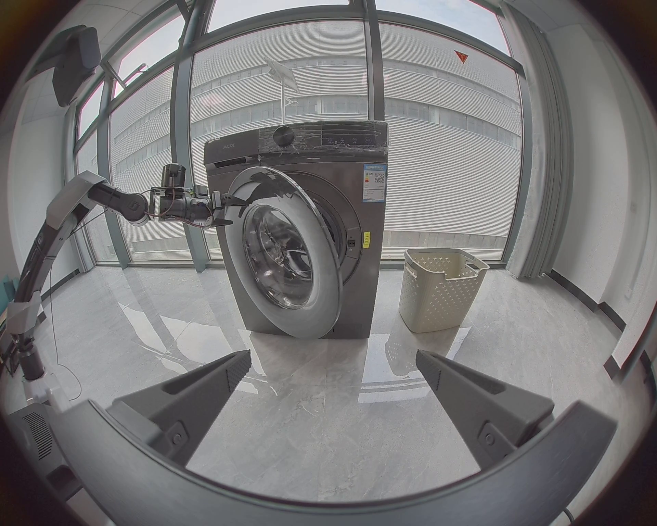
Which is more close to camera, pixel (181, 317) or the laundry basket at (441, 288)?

That would be the laundry basket at (441, 288).

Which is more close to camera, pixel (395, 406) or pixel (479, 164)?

That would be pixel (395, 406).

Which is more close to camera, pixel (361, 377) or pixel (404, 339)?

That would be pixel (361, 377).

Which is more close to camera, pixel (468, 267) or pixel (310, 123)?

That would be pixel (310, 123).

